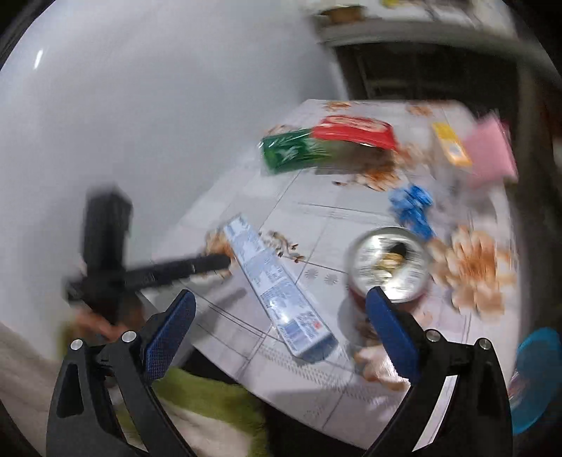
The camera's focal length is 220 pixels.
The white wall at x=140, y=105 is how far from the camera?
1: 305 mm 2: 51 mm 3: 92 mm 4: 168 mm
1
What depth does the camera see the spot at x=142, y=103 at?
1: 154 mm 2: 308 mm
2
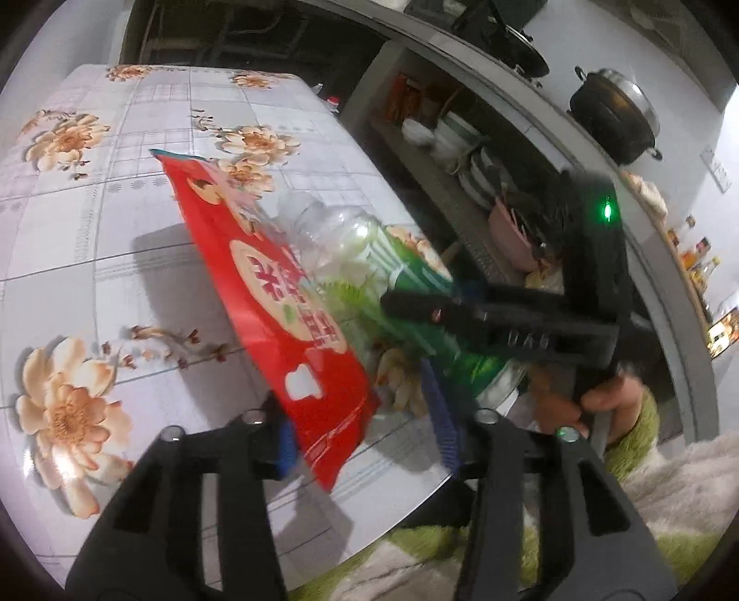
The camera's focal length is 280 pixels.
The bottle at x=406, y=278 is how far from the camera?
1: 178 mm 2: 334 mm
1
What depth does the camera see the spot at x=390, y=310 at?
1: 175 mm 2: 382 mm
1
